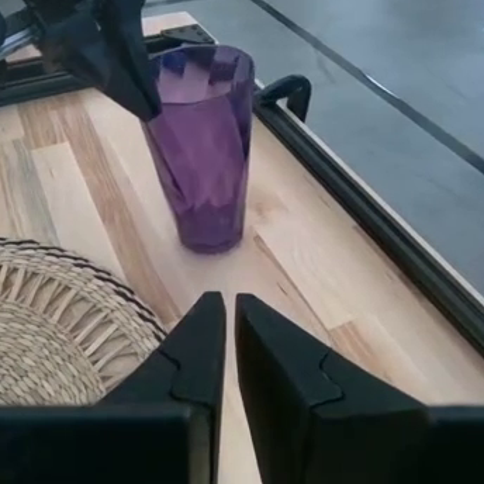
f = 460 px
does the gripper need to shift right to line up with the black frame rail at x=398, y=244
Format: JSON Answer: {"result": true}
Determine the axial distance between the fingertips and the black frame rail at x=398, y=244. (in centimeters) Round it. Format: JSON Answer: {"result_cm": 27}
